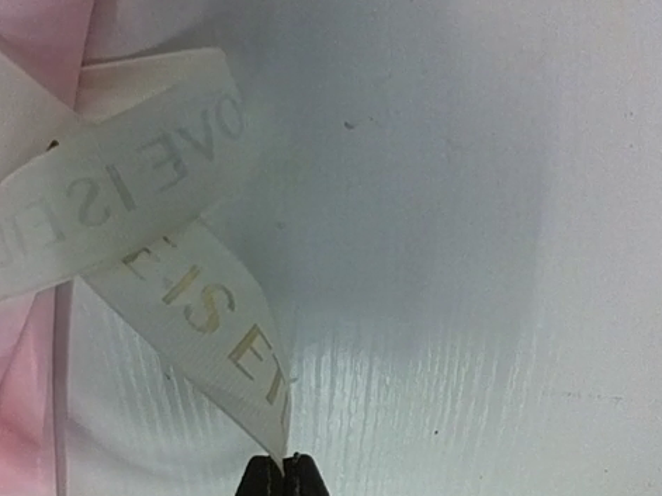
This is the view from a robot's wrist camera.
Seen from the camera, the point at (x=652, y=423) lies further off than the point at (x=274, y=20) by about 1.1 in.
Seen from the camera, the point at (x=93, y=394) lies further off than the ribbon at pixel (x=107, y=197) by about 1.7 in.
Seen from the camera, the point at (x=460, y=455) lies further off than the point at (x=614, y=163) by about 1.0 in.
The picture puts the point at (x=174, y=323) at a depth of 4.2 in.
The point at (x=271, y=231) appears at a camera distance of 4.9 in.
